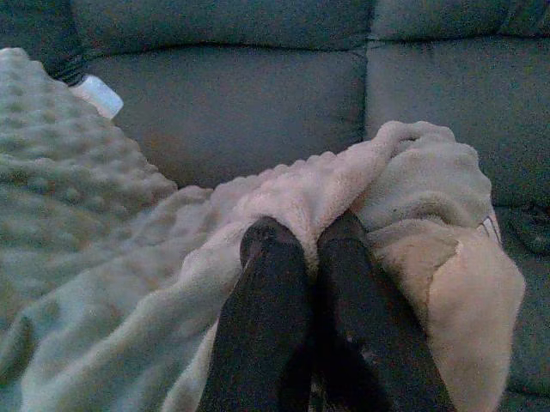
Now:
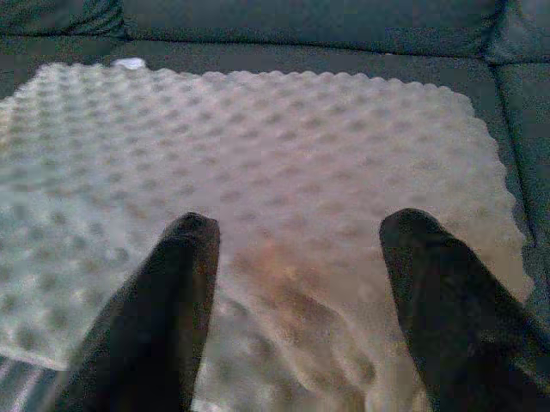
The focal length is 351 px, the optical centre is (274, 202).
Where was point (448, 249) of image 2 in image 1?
on the gripper
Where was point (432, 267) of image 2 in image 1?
on the gripper
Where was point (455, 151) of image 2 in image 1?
hidden
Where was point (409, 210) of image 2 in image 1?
on the gripper
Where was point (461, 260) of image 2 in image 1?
on the gripper
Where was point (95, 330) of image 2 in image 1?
on the gripper
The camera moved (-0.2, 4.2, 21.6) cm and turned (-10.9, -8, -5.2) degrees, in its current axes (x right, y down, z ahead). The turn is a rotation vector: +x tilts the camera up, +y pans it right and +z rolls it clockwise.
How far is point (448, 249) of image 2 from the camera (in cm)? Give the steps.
In image 1: it moves with the camera, so can't triangulate
Estimated depth ≈ 7.3 cm
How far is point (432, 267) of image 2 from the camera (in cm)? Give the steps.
In image 1: it moves with the camera, so can't triangulate
Estimated depth ≈ 7.3 cm
